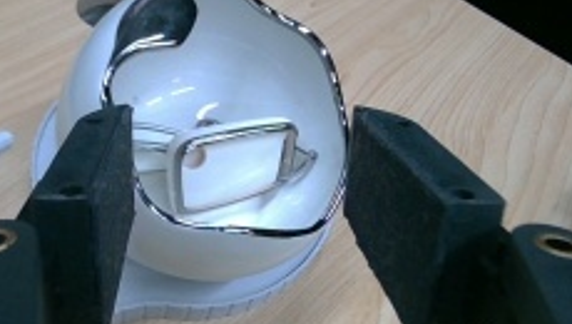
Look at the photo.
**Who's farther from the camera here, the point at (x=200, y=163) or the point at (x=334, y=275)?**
point at (x=334, y=275)

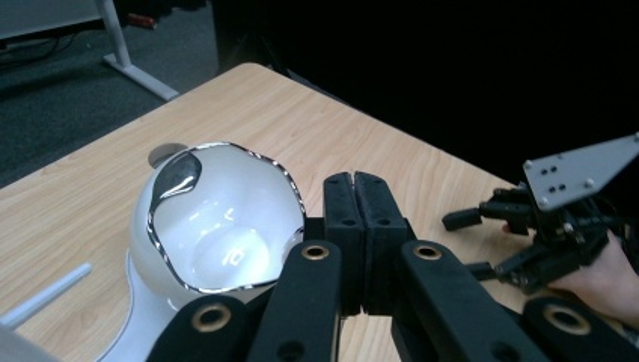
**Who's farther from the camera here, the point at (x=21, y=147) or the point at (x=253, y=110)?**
point at (x=21, y=147)

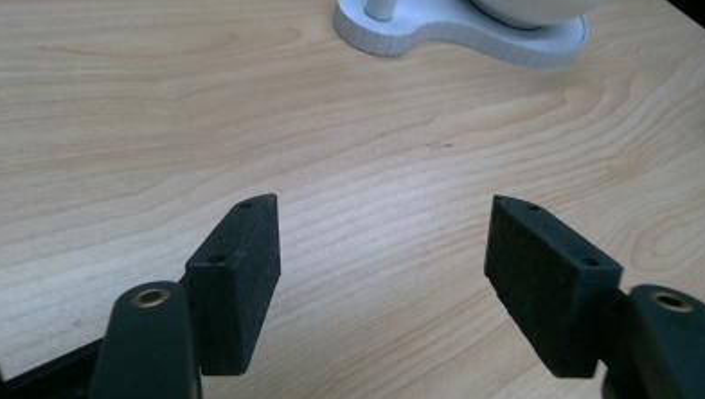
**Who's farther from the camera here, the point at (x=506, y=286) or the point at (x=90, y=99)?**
point at (x=90, y=99)

